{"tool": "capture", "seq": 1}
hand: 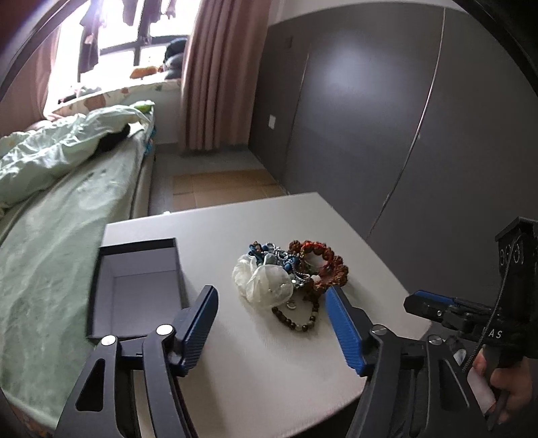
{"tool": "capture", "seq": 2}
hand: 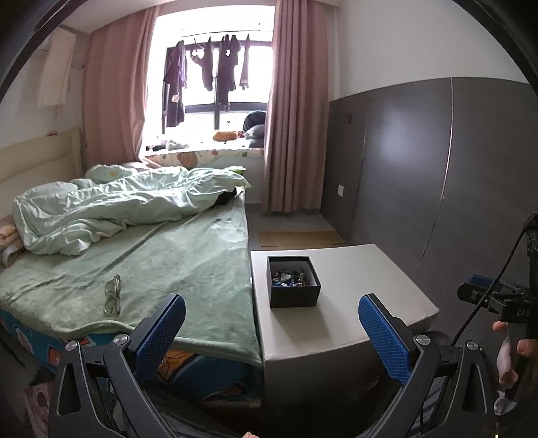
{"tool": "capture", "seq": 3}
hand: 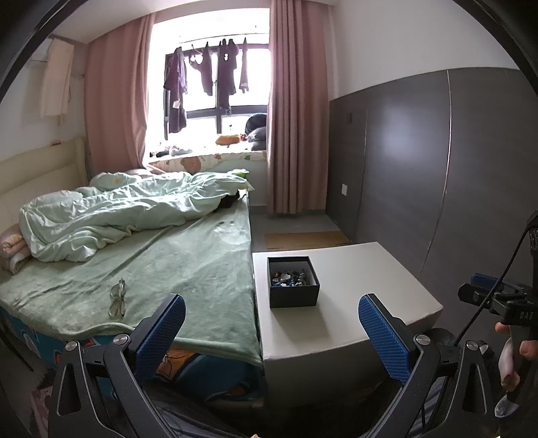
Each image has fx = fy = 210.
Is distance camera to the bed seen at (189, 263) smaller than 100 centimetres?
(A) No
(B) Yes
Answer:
(B) Yes
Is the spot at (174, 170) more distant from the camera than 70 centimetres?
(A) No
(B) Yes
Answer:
(B) Yes
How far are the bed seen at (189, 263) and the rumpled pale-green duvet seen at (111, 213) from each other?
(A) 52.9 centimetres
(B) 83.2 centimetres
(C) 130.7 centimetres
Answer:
(A) 52.9 centimetres
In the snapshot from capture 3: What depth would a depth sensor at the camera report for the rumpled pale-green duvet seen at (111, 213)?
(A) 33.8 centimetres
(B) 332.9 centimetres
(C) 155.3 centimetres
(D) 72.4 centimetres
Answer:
(D) 72.4 centimetres
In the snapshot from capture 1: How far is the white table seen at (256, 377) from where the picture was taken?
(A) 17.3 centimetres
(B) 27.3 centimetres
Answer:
(A) 17.3 centimetres
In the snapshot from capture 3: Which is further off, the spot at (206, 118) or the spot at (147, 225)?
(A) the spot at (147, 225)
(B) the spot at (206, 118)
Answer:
(B) the spot at (206, 118)
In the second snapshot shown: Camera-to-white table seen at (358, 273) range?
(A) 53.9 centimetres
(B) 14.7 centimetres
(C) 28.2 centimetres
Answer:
(A) 53.9 centimetres
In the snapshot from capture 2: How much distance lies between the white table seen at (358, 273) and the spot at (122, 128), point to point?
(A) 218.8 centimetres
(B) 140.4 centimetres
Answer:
(A) 218.8 centimetres
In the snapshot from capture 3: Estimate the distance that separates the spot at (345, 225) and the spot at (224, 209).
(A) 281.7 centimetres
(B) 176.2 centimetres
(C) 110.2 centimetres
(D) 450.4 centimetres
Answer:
(C) 110.2 centimetres
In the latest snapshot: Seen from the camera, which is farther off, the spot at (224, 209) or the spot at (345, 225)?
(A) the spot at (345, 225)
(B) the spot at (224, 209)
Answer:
(A) the spot at (345, 225)
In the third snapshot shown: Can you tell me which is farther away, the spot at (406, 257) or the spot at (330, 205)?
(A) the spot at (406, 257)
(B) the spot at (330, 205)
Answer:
(B) the spot at (330, 205)
